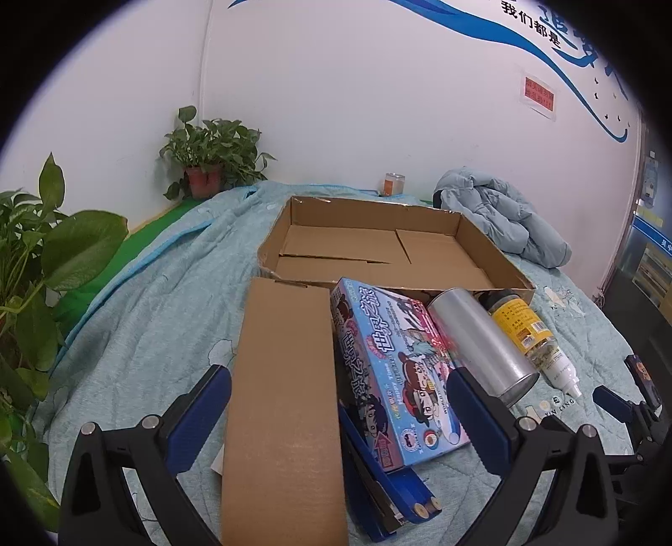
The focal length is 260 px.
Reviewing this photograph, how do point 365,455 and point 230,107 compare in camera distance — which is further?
point 230,107

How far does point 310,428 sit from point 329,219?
52.5 cm

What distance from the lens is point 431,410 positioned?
0.602ft

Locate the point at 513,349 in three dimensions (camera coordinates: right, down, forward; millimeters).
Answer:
(186, 62, 221)

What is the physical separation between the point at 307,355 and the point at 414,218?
519mm

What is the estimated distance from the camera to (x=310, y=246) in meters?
0.523

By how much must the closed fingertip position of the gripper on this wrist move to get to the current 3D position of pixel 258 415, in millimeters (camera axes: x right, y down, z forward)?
(-52, 48, 21)

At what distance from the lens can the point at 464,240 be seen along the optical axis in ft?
1.893

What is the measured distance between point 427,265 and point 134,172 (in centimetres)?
89.3

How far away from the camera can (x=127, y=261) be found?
1.553 ft

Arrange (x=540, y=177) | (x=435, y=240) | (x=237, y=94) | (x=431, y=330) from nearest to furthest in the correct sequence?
(x=431, y=330) < (x=435, y=240) < (x=237, y=94) < (x=540, y=177)

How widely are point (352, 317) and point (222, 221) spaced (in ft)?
1.552

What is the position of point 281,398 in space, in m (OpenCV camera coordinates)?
(-0.038, 0.074, 0.164)

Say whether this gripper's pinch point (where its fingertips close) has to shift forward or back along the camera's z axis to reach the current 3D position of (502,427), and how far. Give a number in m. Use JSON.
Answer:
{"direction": "back", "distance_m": 0.072}

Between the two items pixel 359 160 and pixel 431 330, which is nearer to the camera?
pixel 431 330

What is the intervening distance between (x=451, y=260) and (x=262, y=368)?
0.476 meters

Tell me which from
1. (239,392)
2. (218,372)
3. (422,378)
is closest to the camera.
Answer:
(218,372)

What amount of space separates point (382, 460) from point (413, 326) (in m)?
0.145

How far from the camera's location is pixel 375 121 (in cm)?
87.5

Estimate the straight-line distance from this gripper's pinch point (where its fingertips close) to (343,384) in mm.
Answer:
109

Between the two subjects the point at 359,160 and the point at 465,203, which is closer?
the point at 465,203

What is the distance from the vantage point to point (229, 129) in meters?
0.738

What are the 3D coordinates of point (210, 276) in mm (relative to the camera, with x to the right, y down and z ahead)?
(-220, -24, 411)

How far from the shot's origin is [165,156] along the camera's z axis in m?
0.693

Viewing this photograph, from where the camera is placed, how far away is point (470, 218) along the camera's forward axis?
0.626m

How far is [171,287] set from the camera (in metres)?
0.368

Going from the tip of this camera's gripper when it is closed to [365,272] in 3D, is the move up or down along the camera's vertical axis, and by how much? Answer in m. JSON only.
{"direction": "up", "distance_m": 0.066}
